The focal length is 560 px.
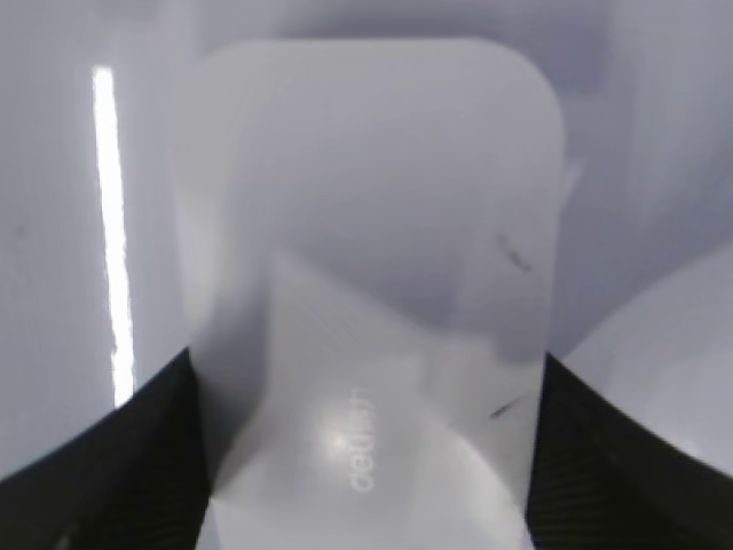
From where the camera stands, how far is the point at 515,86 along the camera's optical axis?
3.24 inches

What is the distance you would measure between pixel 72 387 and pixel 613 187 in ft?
0.403

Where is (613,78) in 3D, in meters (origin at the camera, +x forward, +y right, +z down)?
(0.093, 0.040, -0.029)

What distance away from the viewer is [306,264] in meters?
0.090

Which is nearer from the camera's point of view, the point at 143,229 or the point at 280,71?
the point at 280,71

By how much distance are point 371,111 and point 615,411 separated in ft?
0.191

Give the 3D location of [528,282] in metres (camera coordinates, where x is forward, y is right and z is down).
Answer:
(0.091, 0.026, 0.005)

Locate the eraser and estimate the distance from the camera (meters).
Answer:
(367, 309), 0.092 meters

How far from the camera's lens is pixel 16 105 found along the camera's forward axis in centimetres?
10.3

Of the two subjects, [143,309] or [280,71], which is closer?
[280,71]

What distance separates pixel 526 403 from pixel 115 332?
0.089 m

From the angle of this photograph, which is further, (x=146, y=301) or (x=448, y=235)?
(x=146, y=301)

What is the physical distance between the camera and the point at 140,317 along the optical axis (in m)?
0.124

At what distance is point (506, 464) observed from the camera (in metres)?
0.100

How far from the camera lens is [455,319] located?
92 millimetres

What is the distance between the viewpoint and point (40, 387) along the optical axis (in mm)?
131

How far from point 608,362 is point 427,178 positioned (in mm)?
59

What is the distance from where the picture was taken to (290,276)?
9.1 centimetres
